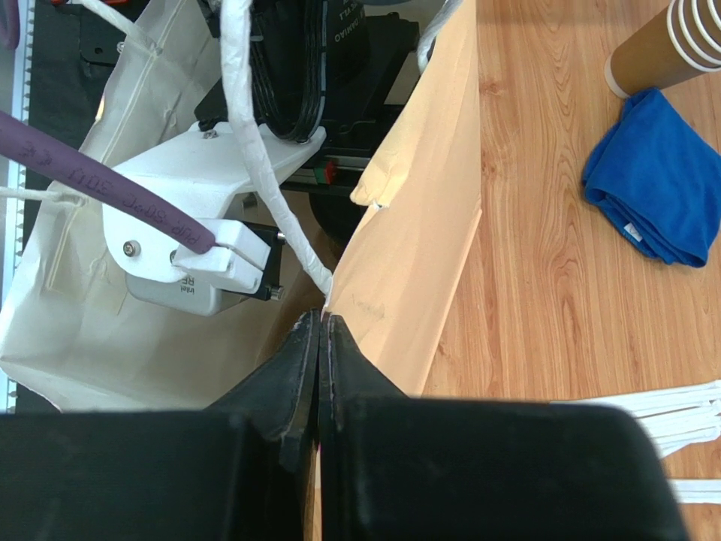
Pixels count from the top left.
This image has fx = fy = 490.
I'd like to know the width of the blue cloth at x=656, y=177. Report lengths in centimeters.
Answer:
Probably around 17.4 centimeters.
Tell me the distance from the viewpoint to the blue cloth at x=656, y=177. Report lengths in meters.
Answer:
That's 0.523 meters.
